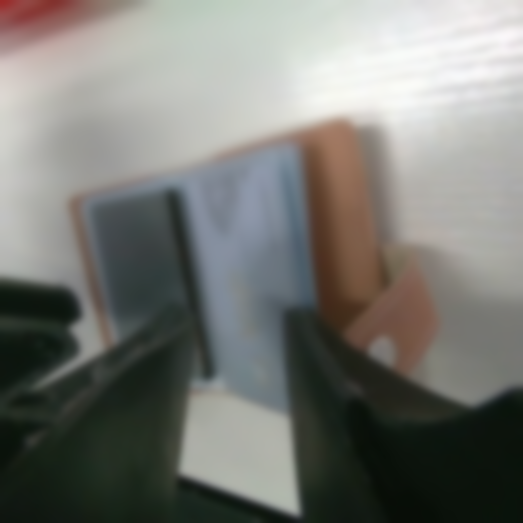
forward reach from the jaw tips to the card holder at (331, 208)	33 mm.
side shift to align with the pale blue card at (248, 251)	4 mm to the right.
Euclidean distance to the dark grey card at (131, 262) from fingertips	90 mm.
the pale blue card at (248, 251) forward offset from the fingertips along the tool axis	32 mm.
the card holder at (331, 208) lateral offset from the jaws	32 mm to the right.
